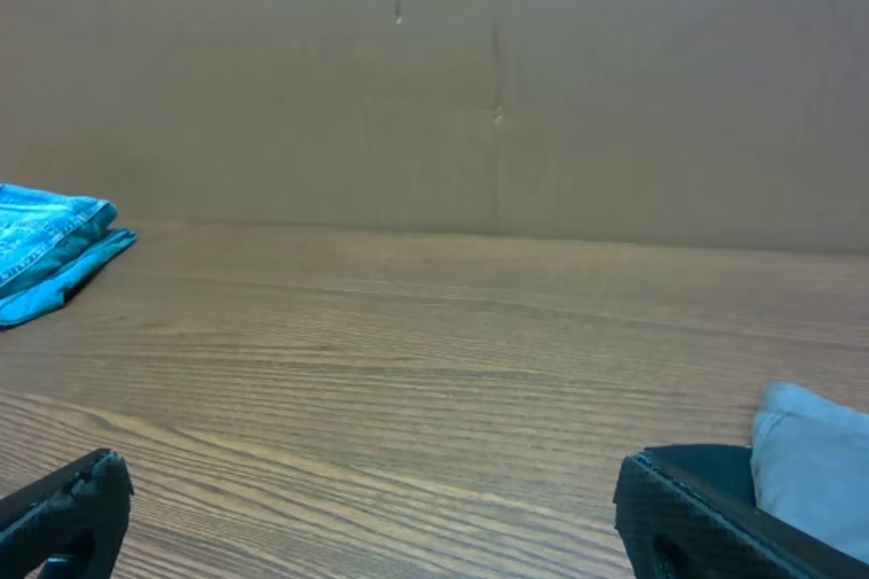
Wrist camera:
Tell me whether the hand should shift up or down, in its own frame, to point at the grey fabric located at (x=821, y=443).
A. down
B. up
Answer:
A. down
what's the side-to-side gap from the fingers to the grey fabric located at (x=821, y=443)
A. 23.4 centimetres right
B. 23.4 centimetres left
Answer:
A. 23.4 centimetres right
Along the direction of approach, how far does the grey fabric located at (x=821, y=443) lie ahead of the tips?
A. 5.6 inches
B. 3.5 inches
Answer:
A. 5.6 inches
